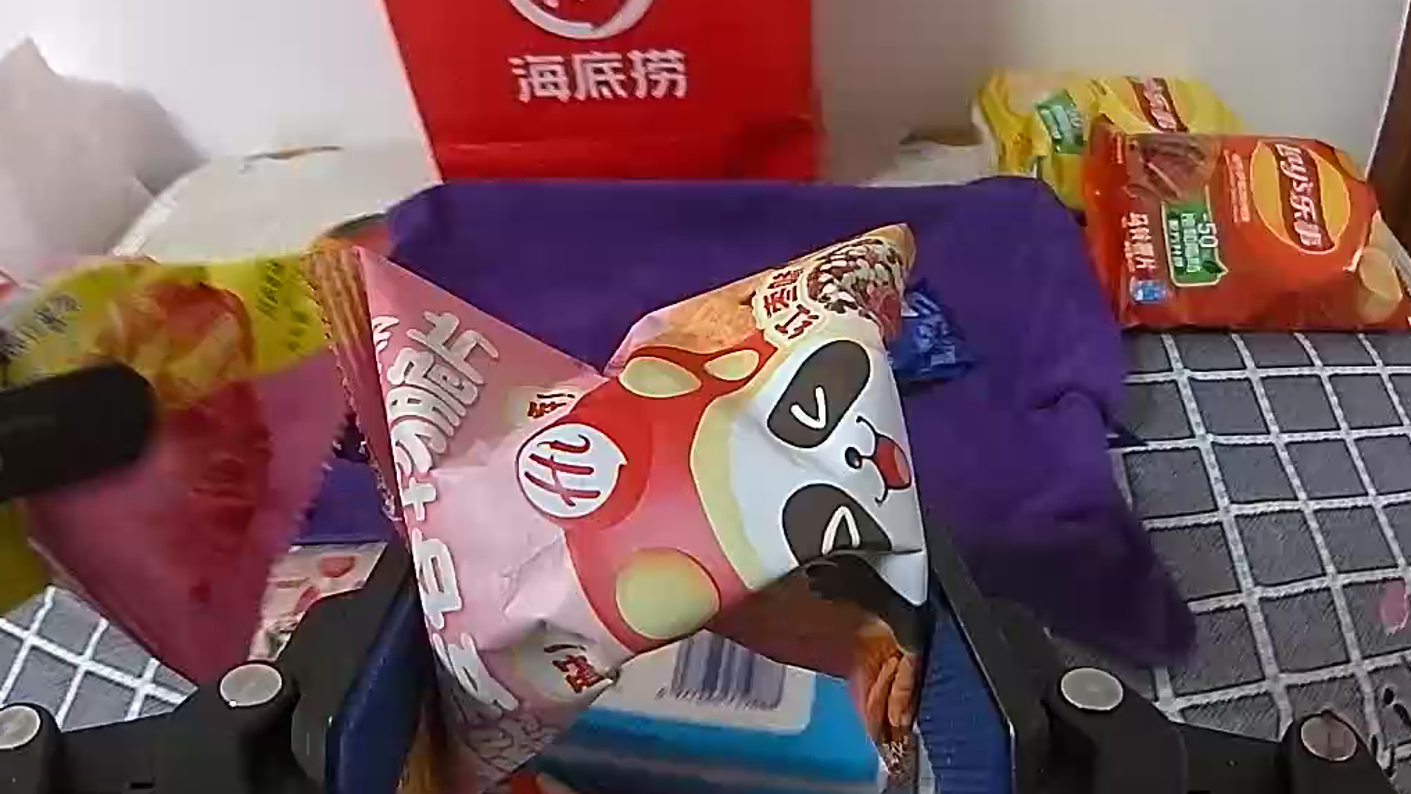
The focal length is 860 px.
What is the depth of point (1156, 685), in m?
0.238
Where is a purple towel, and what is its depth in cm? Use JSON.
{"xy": [1013, 443], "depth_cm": 32.6}
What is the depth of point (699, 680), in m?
0.214
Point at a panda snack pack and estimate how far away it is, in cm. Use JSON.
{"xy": [727, 480], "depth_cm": 8.5}
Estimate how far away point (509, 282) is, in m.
0.440
